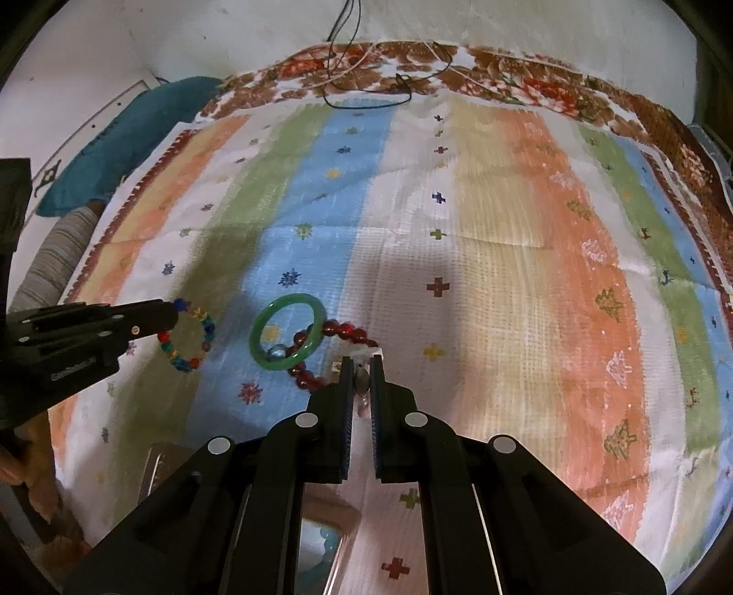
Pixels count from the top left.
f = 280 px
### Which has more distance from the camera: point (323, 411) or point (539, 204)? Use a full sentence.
In this photo, of point (539, 204) and point (323, 411), the more distant one is point (539, 204).

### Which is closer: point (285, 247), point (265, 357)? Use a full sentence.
Comparing point (285, 247) and point (265, 357), the smaller distance from the camera belongs to point (265, 357).

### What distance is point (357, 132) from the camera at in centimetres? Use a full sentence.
Point (357, 132) sits 40.2 cm from the camera.

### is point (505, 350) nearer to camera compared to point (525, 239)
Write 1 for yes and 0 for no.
1

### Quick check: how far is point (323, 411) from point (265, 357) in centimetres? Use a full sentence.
distance from point (323, 411) to point (265, 357) is roughly 16.4 cm

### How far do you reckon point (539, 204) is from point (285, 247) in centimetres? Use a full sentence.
The actual distance between point (539, 204) and point (285, 247) is close to 30.1 cm.

